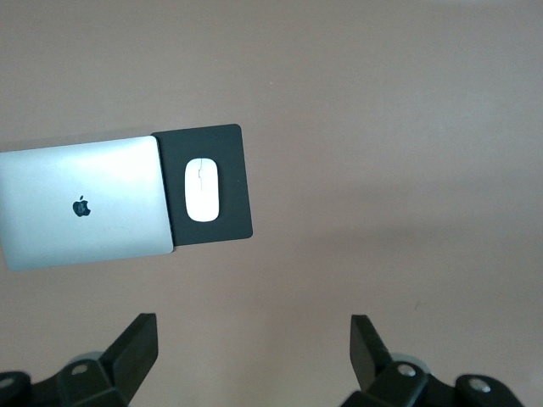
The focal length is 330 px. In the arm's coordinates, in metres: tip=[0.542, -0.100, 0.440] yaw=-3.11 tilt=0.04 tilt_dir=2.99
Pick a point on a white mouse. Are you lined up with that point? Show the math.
White mouse: pixel (200, 171)
Spot straight below the gripper: (259, 218)
Offset right in the image ≈ -0.099 m
Offset up in the image ≈ 0.086 m
Image right, in the arm's axes = (cos(yaw), sin(yaw)) = (cos(-3.11), sin(-3.11)) = (-1.000, -0.032)
Image up, in the arm's axes = (-sin(yaw), cos(yaw)) = (0.032, -1.000)
Move = offset right × image right + offset up × image up = -0.099 × (-1.000, -0.032) + 0.086 × (0.032, -1.000) = (0.102, -0.083) m
New position = tip + move = (0.542, -0.100) + (0.102, -0.083) = (0.644, -0.183) m
Length of the move = √(0.102² + (-0.083)²) = 0.132 m
Lined up (within 0.02 m)? 0.132 ≥ 0.02, so no
